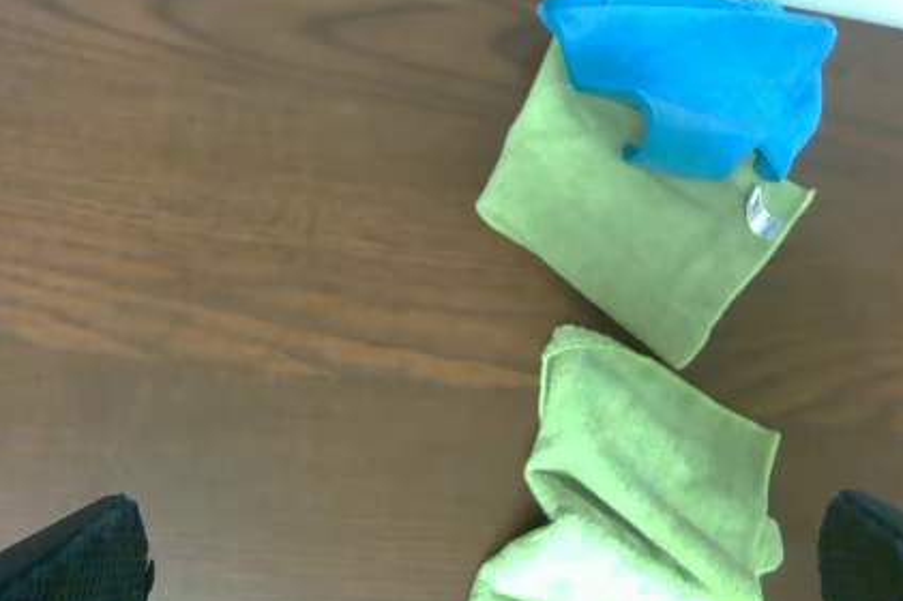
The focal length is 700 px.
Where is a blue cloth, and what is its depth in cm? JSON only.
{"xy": [700, 54], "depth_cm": 48.7}
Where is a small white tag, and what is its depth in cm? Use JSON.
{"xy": [762, 220], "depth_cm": 48.8}
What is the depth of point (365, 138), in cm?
46.5
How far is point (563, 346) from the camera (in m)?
0.419
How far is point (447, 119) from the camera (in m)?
0.481
